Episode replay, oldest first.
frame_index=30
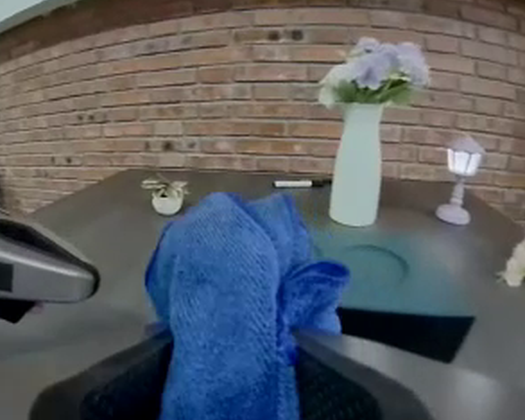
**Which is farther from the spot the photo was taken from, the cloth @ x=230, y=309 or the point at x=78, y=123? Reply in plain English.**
That's the point at x=78, y=123.

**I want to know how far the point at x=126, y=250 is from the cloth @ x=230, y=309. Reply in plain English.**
Close to 411 mm.

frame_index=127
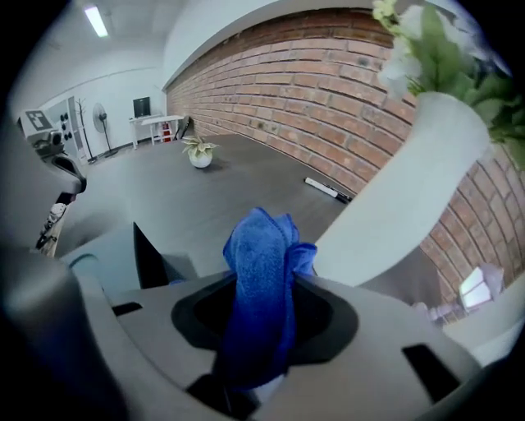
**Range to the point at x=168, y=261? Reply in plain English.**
Approximately 135 mm.

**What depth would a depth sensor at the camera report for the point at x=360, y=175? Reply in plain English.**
It's about 358 mm away.

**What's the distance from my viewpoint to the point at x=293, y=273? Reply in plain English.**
Roughly 82 mm from the viewpoint.

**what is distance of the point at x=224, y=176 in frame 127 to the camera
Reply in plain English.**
Estimated at 305 mm.

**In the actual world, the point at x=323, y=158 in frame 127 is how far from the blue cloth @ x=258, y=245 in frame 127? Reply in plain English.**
Somewhere around 471 mm.

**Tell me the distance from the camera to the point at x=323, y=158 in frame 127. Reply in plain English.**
431 mm.

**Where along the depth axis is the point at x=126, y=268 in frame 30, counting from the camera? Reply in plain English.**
382 mm from the camera.

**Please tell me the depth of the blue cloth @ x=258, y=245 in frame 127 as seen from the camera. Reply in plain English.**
That's 93 mm.

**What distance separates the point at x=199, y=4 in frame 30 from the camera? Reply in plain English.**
Roughly 731 mm from the viewpoint.

